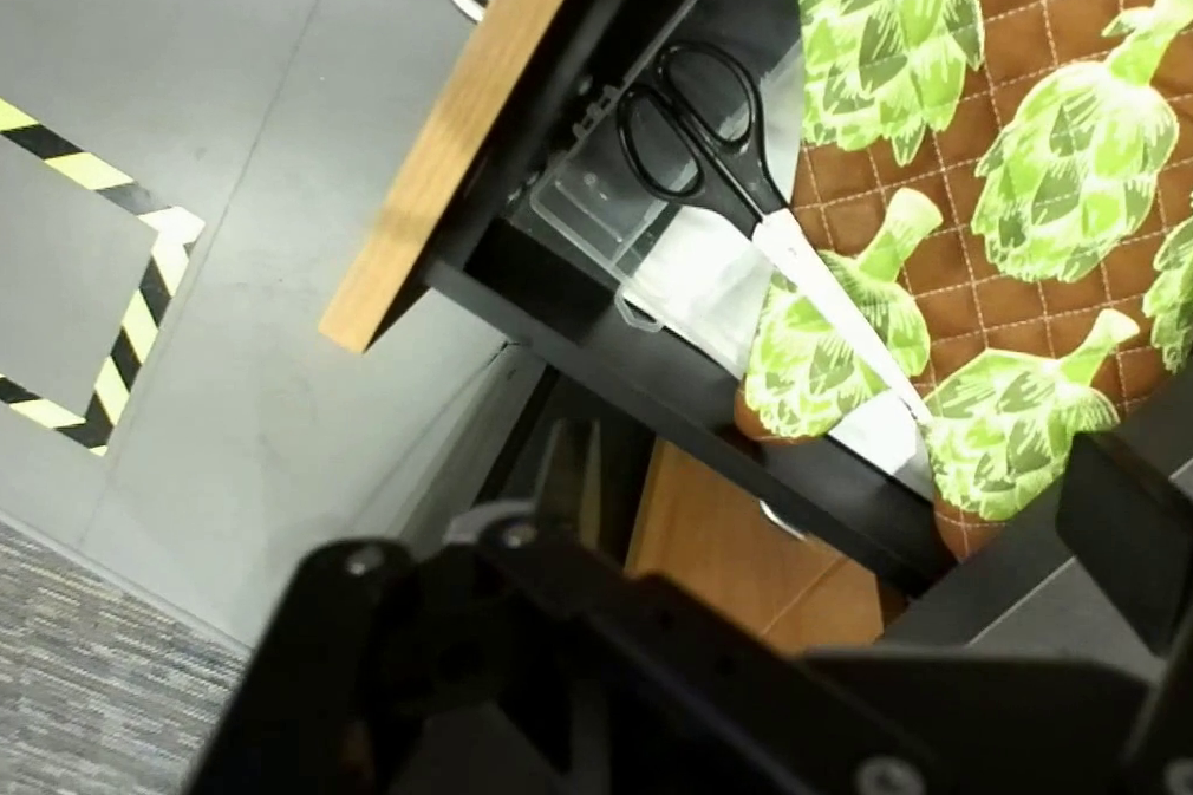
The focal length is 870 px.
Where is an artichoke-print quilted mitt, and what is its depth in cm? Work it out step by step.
Location: (890, 5)
Endpoints: (804, 54), (982, 54)
Apparent span = 982 - 804 = 178 px
Actual span ≈ 5.8 cm
Distance from the camera = focal length × actual span / apparent span = 870 × 5.8 / 178 = 28.3 cm
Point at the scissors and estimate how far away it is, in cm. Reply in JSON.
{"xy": [731, 188], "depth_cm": 35.5}
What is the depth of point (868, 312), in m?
0.321
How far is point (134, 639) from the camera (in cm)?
156.0
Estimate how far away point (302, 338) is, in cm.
126.2
